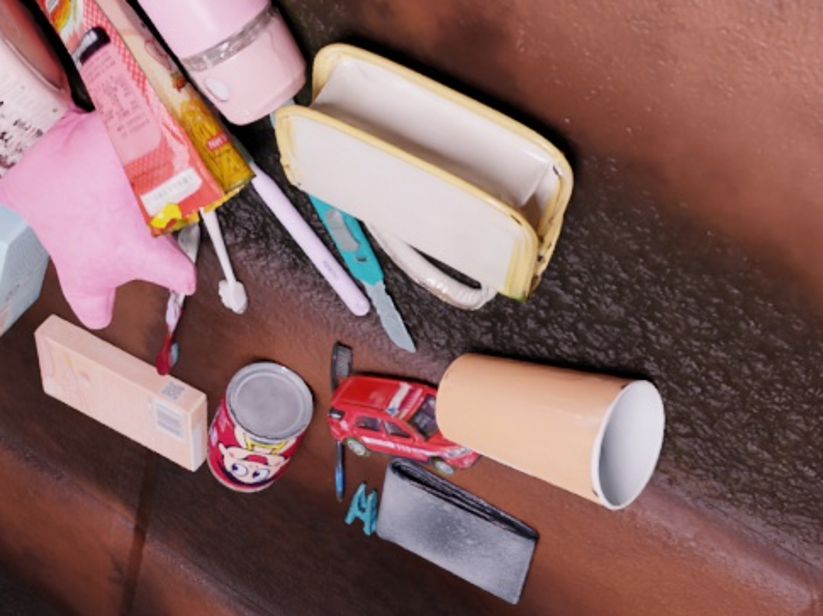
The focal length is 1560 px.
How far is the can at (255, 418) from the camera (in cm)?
116.7
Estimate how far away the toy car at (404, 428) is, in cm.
105.7
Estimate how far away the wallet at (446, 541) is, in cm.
114.9
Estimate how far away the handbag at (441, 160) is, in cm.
91.1
